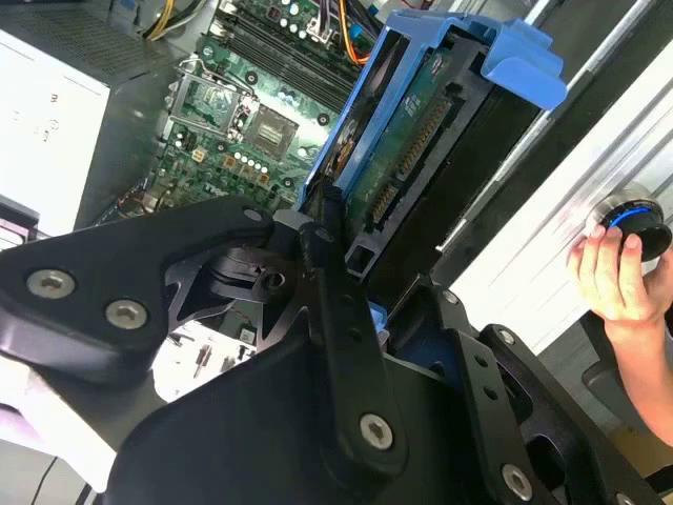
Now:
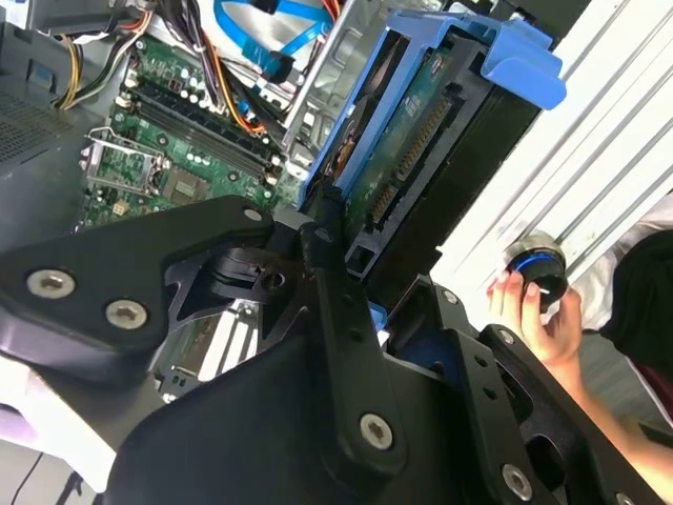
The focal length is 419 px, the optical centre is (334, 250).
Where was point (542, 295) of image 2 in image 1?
[644, 247]
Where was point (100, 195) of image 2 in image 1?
[179, 139]
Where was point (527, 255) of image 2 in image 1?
[622, 209]
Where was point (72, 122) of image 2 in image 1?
[162, 52]
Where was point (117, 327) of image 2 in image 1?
on the gripper
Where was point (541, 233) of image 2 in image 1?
[637, 186]
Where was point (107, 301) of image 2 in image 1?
on the gripper
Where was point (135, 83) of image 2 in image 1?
[233, 8]
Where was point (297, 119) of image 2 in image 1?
hidden
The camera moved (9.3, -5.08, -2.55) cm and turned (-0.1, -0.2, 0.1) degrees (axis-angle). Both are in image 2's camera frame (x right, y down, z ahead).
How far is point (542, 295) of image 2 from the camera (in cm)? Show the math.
In image 1: (644, 247)
Lens distortion: small
Without the rotation = (644, 247) rotated by (0.1, 0.2, -0.1) degrees = (646, 246)
Parallax in x = 646 - 542 = 104 px
Pixels from centre = 646 - 334 = 312 px
Depth = (focal length · move right - pixels from centre · move ahead) / parallax = (419 · 9.3 - 312 · (-2.55)) / 104 = (3896.7 - (-795.6)) / 104 = 4692.3 / 104 = 45.1 cm
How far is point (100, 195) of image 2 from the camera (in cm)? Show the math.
In image 1: (179, 139)
Lens distortion: small
Without the rotation = (179, 139) rotated by (0.1, 0.2, -0.1) degrees = (180, 139)
Parallax in x = 180 - 100 = 80 px
Pixels from centre = 180 - 334 = -154 px
Depth = (focal length · move right - pixels from centre · move ahead) / parallax = (419 · 9.3 - (-154) · (-2.55)) / 80 = (3896.7 - 392.7) / 80 = 3504 / 80 = 43.8 cm
